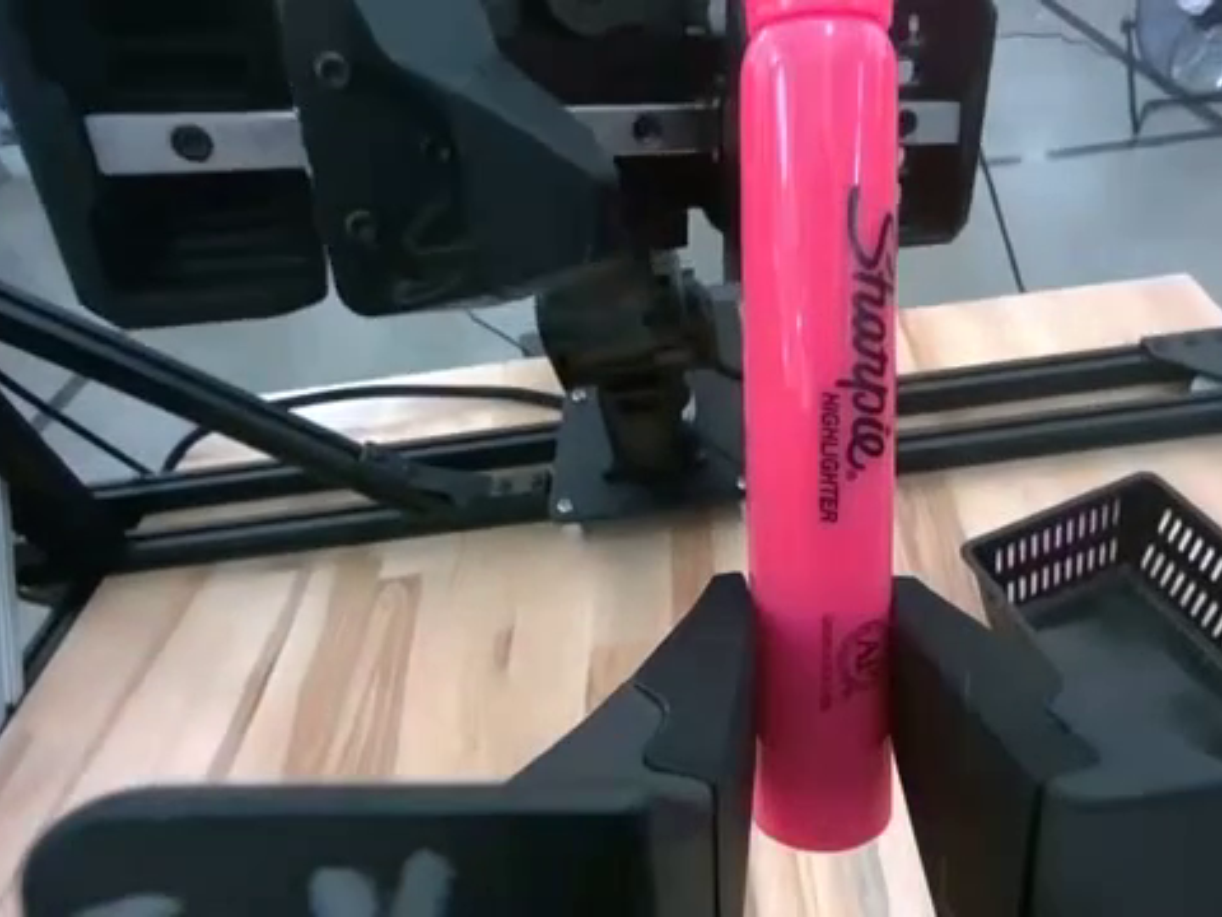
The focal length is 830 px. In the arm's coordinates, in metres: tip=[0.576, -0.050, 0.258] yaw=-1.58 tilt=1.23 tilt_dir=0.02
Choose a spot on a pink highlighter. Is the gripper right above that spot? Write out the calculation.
Pink highlighter: pixel (818, 64)
Where the gripper would land: (818, 602)
Offset right in the picture: about 0.002 m
Offset up in the picture: about 0.017 m
Picture right, in the arm's axes = (cos(yaw), sin(yaw)) = (cos(-1.58), sin(-1.58)) = (-0.009, -1.000)
Picture up, in the arm's axes = (-sin(yaw), cos(yaw)) = (1.000, -0.009)
Move = offset right * picture right + offset up * picture up = 0.002 * (-0.009, -1.000) + 0.017 * (1.000, -0.009) = (0.017, -0.002) m
New position = tip + move = (0.576, -0.050) + (0.017, -0.002) = (0.593, -0.052) m
Length of the move = sqrt(0.017^2 + (-0.002)^2) = 0.017 m
Lined up (within 0.02 m)? 0.017 < 0.02, so yes
